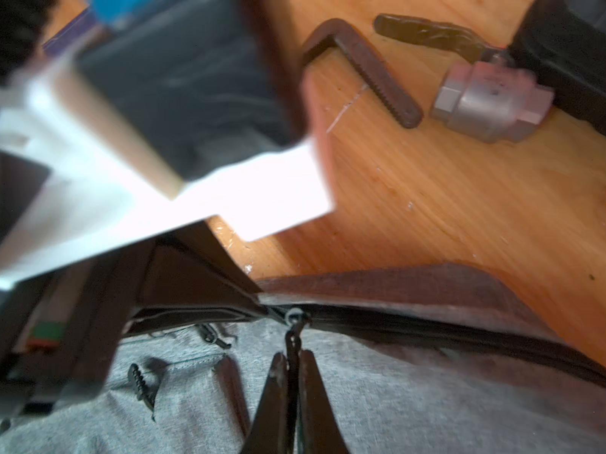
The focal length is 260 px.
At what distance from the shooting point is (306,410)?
6.7cm

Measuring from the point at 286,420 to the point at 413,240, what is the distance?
0.552 ft

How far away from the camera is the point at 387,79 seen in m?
0.217

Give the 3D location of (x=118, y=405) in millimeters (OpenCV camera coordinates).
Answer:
(-143, 130, 195)

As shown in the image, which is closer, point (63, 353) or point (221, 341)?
point (63, 353)

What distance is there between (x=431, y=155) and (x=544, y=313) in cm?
13.2

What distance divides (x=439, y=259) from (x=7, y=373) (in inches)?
8.91

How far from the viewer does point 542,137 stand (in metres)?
0.201

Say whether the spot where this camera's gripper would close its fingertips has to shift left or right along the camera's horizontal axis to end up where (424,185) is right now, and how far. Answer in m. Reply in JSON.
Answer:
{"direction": "right", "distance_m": 0.103}

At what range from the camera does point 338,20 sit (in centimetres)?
23.1

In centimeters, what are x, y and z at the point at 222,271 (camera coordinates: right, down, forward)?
(-3.9, 2.0, 12.1)

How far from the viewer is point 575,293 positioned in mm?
186

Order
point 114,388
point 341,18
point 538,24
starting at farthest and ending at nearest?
point 341,18 > point 114,388 > point 538,24

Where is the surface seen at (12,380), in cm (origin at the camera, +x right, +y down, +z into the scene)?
(-7.0, 3.5, 6.0)

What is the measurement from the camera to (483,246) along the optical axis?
0.649ft

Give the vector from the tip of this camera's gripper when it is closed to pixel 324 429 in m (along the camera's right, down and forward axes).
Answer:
(0.009, -0.003, -0.034)

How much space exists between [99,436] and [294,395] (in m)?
0.228

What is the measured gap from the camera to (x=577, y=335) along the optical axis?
184 mm

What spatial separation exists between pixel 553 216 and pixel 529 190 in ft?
0.075

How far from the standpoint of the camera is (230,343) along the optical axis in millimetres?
191

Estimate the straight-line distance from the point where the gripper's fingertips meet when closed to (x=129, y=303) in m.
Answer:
0.059

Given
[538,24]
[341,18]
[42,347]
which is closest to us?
[42,347]

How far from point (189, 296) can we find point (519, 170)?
244mm

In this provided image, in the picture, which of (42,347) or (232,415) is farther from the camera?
(232,415)

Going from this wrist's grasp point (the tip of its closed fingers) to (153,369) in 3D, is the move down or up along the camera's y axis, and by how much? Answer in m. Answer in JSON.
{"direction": "down", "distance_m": 0.056}

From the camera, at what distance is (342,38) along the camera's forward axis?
226 mm
